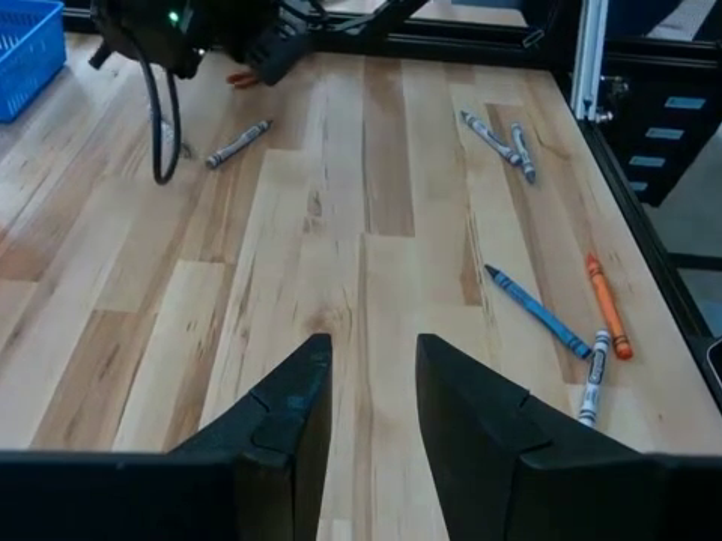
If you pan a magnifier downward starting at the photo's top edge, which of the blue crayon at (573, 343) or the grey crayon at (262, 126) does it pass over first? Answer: the grey crayon
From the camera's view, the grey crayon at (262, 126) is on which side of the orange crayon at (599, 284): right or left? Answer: left
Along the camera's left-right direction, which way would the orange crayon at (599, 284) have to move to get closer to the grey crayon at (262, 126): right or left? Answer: left
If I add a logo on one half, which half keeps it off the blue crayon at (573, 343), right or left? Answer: left
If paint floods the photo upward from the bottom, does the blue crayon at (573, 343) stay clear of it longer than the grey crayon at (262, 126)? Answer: no
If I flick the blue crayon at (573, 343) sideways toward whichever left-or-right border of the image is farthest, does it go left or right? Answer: left
